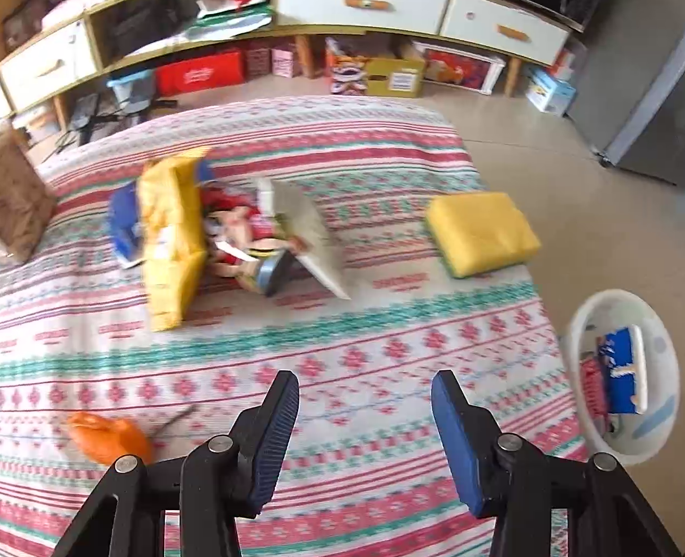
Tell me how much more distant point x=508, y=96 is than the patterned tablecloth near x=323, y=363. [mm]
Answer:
Roughly 865 mm
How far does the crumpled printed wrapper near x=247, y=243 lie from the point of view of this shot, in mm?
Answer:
Roughly 198 mm
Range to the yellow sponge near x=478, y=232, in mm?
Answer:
Roughly 240 mm
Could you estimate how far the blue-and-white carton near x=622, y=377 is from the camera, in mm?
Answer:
Roughly 248 mm
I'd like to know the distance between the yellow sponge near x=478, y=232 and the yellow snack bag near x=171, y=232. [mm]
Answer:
Roughly 220 mm
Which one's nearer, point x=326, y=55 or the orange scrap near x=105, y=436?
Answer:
The orange scrap near x=105, y=436
